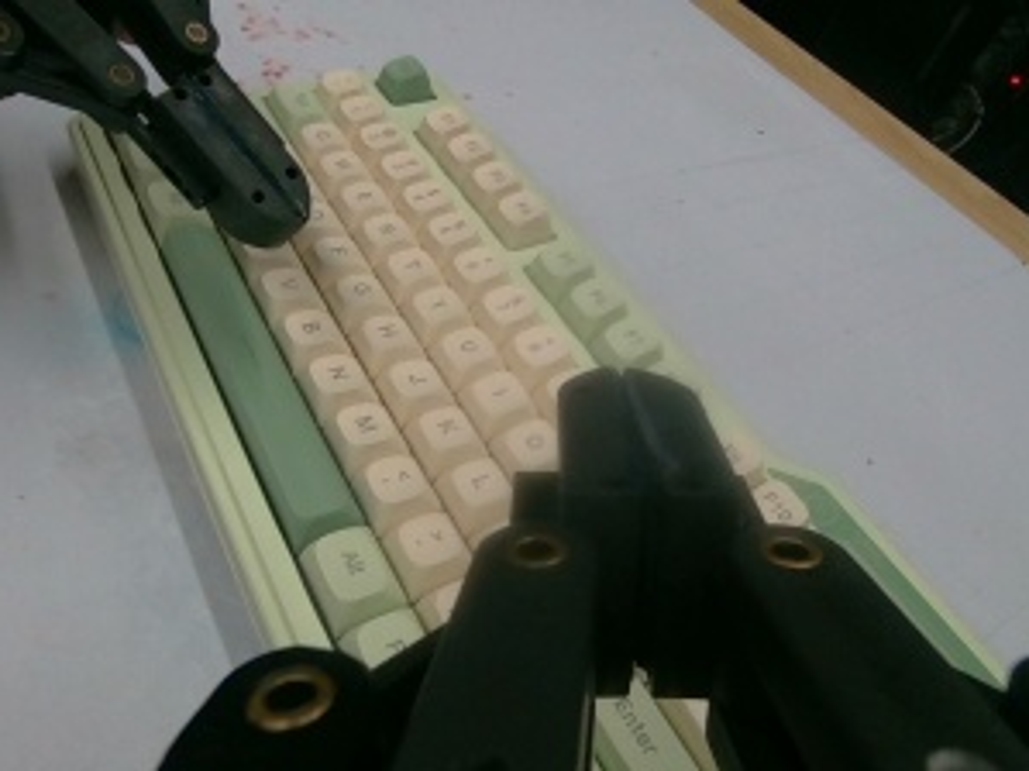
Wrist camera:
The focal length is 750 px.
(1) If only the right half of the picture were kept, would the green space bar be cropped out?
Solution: yes
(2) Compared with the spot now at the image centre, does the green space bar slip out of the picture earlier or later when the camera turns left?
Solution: later
